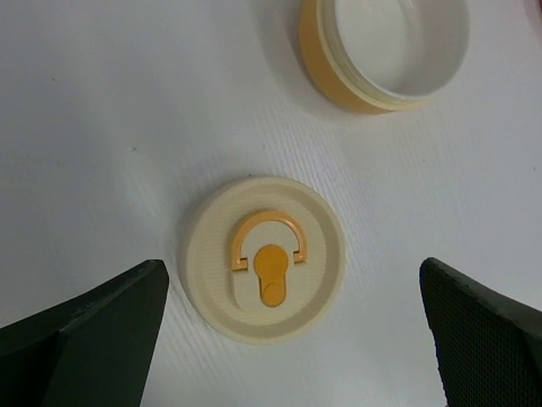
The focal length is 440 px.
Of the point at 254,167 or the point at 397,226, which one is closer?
the point at 254,167

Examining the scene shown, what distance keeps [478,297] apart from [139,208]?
0.732ft

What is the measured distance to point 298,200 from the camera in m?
0.306

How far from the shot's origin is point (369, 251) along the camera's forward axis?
342 millimetres

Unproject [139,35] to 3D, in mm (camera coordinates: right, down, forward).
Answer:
(-82, -104, 278)

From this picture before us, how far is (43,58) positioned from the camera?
0.260 meters

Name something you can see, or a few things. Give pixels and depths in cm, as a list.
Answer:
- table (55, 112): 26.3 cm

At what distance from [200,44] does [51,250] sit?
0.159m

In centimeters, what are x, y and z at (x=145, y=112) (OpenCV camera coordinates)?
(-7.9, -5.7, 28.1)

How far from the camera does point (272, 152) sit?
0.311m

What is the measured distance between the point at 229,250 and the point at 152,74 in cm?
12.2

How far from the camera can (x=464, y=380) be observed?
10.7 centimetres

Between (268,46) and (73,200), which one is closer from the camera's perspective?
(73,200)

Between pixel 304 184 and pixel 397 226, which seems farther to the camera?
pixel 397 226

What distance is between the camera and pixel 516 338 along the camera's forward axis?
0.082 meters

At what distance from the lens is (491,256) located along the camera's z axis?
15.30 inches

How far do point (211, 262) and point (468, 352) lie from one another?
19.9 cm

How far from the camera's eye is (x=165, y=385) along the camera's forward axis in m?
0.290
